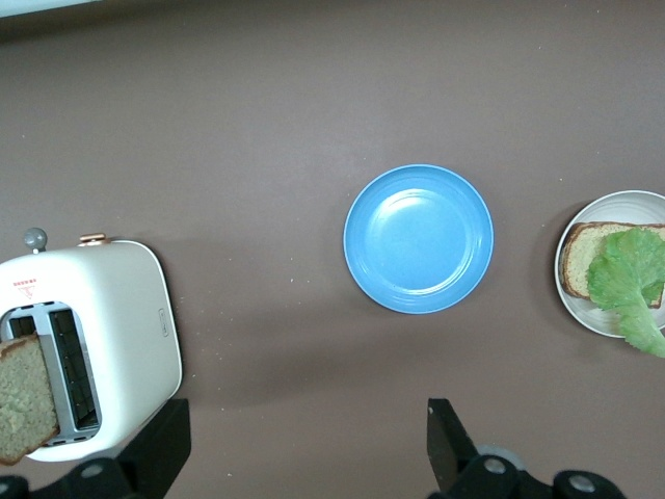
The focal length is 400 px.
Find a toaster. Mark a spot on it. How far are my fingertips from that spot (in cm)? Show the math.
Where the fingertips would meet: pixel (310, 406), depth ~ 16.4 cm
Toaster: pixel (94, 296), depth ~ 40.7 cm
Ahead = object depth - fingertip depth = 40.7 - 16.4 = 24.3 cm
Right of the fingertips ~ -23.6 cm
Down from the fingertips ~ -1.9 cm
Straight-line distance = sqrt(ahead**2 + right**2 + down**2) = sqrt(24.3**2 + (-23.6)**2 + (-1.9)**2) = 33.9 cm
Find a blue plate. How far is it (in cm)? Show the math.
Location: (419, 234)
Opposite edges: (344, 239), (493, 239)
Size in pixels = 493 - 344 = 149 px
True size ~ 19.8 cm
Distance from the camera = focal length * true size / size in pixels = 400 * 19.8 / 149 = 53.2 cm
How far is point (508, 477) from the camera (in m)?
0.099
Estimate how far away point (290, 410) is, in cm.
57.7
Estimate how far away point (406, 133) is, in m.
0.545
